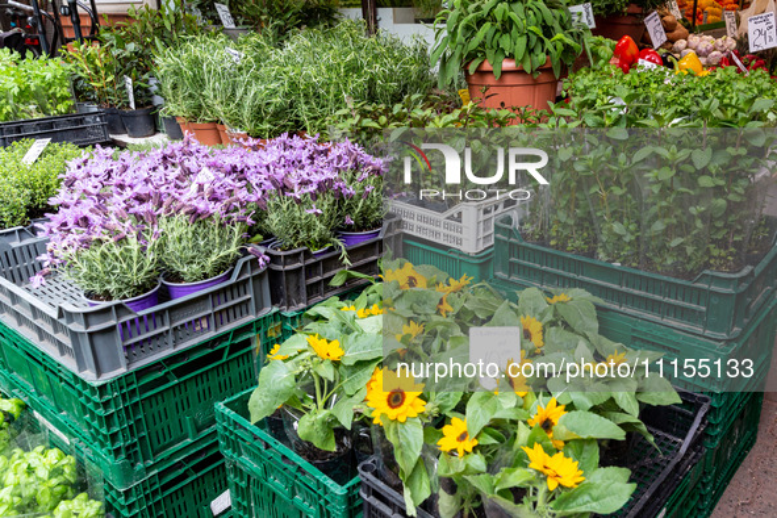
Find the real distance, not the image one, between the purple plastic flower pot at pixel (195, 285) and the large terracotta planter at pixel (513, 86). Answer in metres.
Around 1.213 metres.

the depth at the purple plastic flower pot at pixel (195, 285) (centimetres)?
I'd estimate 188.6 centimetres.

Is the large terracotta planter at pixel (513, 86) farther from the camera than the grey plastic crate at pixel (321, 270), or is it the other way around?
The large terracotta planter is further.

